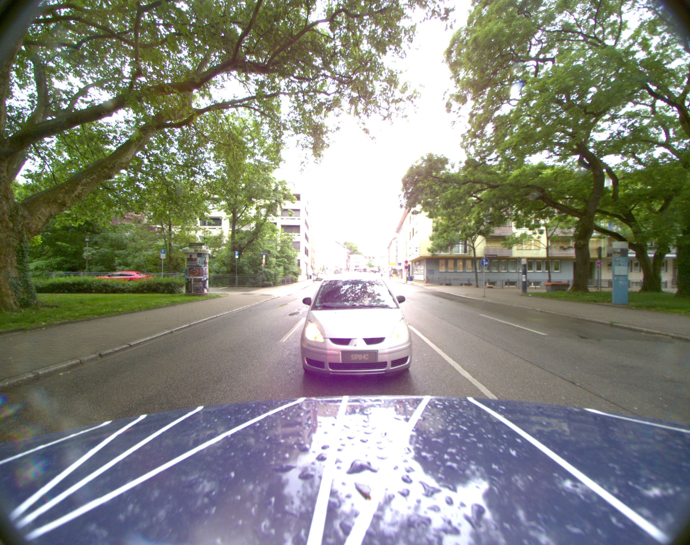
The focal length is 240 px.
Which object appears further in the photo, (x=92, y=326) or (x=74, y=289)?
(x=74, y=289)

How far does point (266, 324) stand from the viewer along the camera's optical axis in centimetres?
807

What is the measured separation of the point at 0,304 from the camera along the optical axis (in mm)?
6702

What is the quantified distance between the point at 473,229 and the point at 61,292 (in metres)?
31.7

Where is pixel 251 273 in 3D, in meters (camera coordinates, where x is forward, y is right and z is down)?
(24.05, -9.44, -0.12)

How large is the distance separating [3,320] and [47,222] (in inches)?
130

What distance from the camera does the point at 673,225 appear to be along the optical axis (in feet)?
31.7

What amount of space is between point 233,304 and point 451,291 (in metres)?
17.8

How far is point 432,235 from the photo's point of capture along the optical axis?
94.1 feet

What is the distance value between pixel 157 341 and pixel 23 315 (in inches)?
185

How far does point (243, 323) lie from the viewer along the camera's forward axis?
8318 mm

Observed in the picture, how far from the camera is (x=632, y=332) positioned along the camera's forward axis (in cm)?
691

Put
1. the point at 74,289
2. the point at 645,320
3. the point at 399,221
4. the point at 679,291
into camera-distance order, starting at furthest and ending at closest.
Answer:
the point at 399,221 > the point at 74,289 > the point at 679,291 > the point at 645,320

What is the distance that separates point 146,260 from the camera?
27914 millimetres

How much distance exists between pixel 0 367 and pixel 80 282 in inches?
644

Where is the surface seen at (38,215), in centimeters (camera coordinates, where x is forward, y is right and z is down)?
(764, -971, -187)

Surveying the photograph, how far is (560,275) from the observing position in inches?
1383

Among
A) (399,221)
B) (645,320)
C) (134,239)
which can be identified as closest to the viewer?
(645,320)

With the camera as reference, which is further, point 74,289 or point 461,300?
point 74,289

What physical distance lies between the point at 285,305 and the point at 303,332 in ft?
30.1

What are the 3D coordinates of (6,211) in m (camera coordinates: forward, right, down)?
(6.97, -9.77, -1.83)

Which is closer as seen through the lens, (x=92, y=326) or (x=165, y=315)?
(x=92, y=326)

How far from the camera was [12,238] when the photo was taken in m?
6.96
